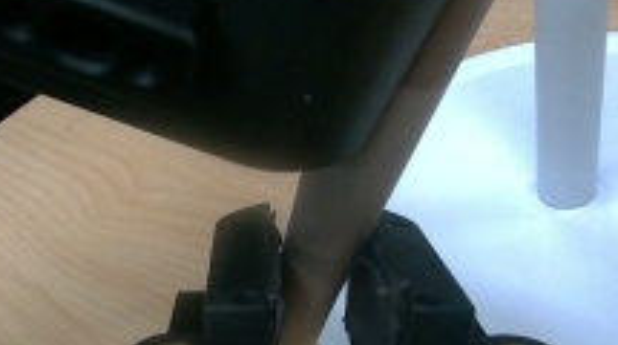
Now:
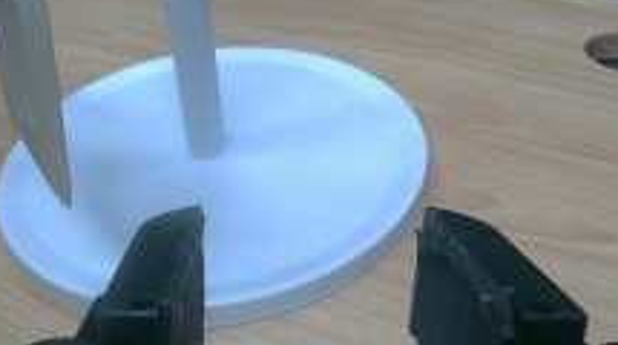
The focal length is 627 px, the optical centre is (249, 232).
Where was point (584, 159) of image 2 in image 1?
out of view
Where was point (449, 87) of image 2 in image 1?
out of view
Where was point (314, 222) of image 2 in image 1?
out of view
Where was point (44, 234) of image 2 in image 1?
hidden
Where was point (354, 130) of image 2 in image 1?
out of view
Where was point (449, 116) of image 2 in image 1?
out of view
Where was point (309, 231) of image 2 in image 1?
out of view
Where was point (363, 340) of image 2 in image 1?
out of view
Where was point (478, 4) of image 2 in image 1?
out of view
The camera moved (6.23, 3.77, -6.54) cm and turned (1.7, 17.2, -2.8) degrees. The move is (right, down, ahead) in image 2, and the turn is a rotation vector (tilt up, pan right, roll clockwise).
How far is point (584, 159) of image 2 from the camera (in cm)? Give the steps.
Match in image 1: out of view, so can't triangulate
Depth ≈ 29.5 cm
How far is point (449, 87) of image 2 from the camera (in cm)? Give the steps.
Match in image 1: out of view, so can't triangulate
Depth ≈ 35.3 cm
